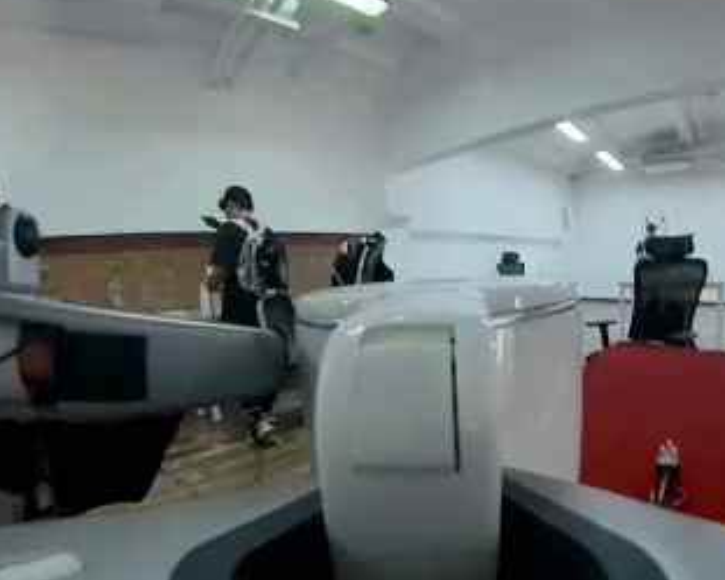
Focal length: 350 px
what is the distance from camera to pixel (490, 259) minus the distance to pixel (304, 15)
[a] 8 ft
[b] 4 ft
[a]
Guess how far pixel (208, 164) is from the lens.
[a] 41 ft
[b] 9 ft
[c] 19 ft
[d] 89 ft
[b]
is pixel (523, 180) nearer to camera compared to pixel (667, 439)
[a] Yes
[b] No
[b]
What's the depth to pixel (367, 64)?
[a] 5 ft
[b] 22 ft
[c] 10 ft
[c]
